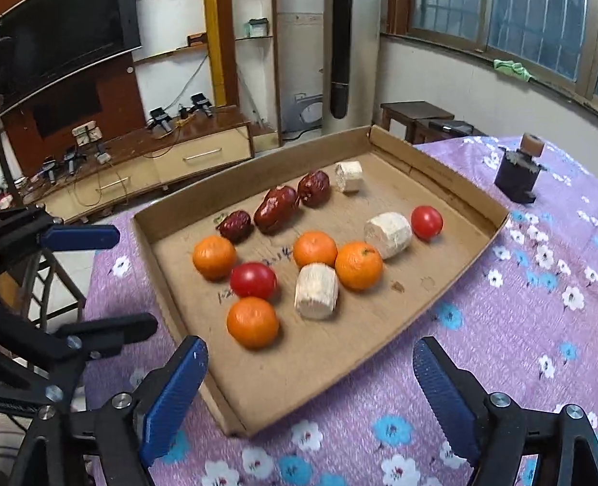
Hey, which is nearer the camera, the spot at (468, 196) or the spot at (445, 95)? spot at (468, 196)
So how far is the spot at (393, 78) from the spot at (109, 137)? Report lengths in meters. 1.97
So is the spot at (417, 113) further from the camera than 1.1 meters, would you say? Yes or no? yes
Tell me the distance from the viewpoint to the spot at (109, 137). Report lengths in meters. 1.63
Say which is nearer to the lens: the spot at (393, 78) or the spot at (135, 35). spot at (135, 35)
